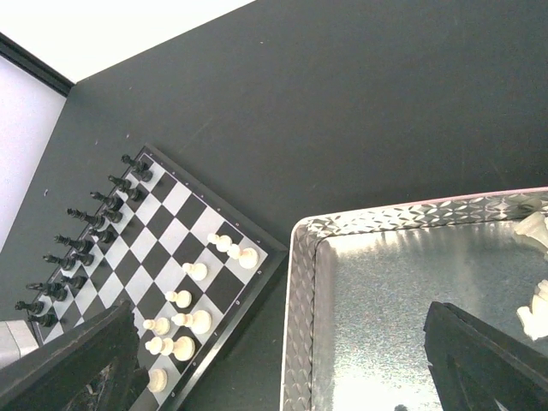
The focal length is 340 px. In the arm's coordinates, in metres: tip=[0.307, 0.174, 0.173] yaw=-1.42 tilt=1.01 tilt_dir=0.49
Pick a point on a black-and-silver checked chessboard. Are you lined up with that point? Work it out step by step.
Black-and-silver checked chessboard: pixel (163, 230)
Going straight down, the gripper lands at: (393, 352)
Offset right in the image ≈ -0.221 m
Offset up in the image ≈ 0.128 m
Image right, in the arm's axes = (cos(yaw), sin(yaw)) = (cos(-1.42), sin(-1.42)) = (0.150, -0.989)
Image up, in the arm's axes = (-sin(yaw), cos(yaw)) = (0.989, 0.150)
Move = offset right × image right + offset up × image up = -0.221 × (0.150, -0.989) + 0.128 × (0.989, 0.150) = (0.093, 0.238) m
Goal = tip + move = (0.307, 0.174) + (0.093, 0.238) = (0.400, 0.412) m
Length of the move = √(0.093² + 0.238²) = 0.256 m
Lined up (within 0.02 m)? 0.256 ≥ 0.02, so no
